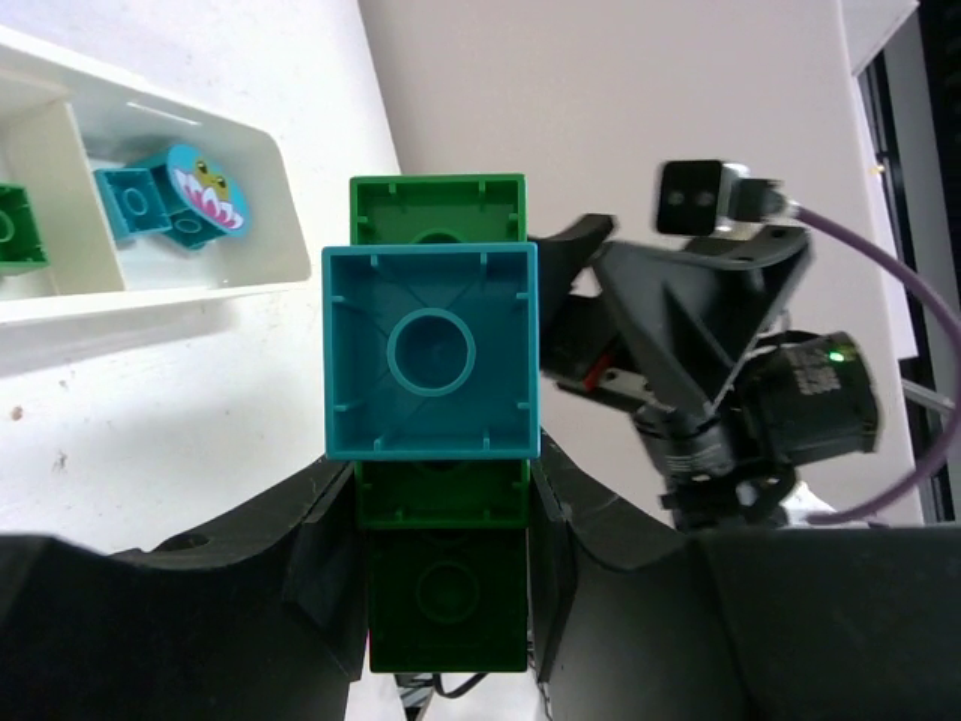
Input: Judging by the image, how wide do you think the blue brick near [428, 323] is?
[A] 1.4 cm
[B] 3.4 cm
[C] 0.9 cm
[D] 2.2 cm
Output: B
Input: How far away from the viewer does the green brick near [395, 209] sit?
[A] 5.2 cm
[B] 11.2 cm
Output: B
Input: Is the blue brick near [428, 323] nearer the camera than the white tray, or is it the reverse?
[A] the blue brick
[B] the white tray
Output: A
